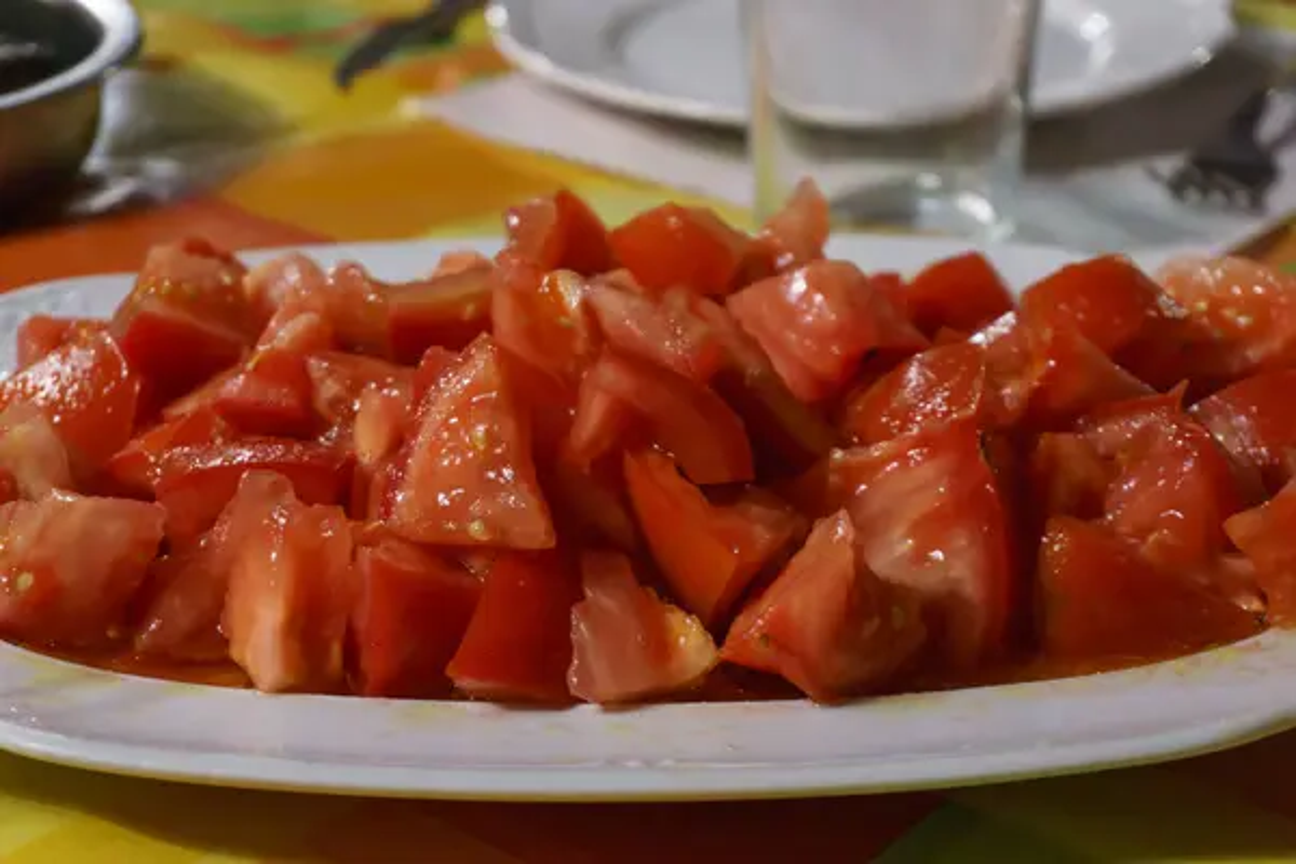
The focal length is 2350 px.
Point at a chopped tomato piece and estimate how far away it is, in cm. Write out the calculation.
Location: (934, 532)
Edges: (884, 443), (1001, 655)
Size in pixels = sqrt((1001 - 884)^2 + (655 - 443)^2) = 242 px
Actual size: about 4.6 cm
Distance = focal length * actual size / size in pixels = 2350 * 4.6 / 242 = 44.7 cm
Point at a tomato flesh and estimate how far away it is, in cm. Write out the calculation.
Location: (1124, 601)
Edges: (1040, 573), (1251, 633)
Size in pixels = sqrt((1251 - 1040)^2 + (633 - 573)^2) = 219 px
Actual size: about 4.1 cm
Distance = focal length * actual size / size in pixels = 2350 * 4.1 / 219 = 44.0 cm
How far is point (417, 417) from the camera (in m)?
0.462
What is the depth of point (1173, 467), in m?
0.457
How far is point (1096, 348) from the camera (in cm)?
48.0
